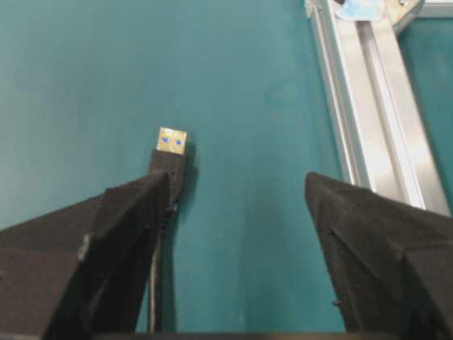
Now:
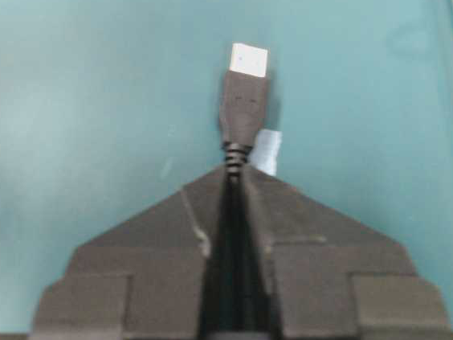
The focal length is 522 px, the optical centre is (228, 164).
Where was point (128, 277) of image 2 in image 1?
on the gripper
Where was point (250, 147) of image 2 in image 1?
[171, 216]
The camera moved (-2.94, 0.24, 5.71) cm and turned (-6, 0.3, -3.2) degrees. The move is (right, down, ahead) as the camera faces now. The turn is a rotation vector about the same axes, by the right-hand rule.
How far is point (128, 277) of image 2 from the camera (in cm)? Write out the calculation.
Match in image 1: it moves with the camera, so can't triangulate
Depth ≈ 7.3 cm
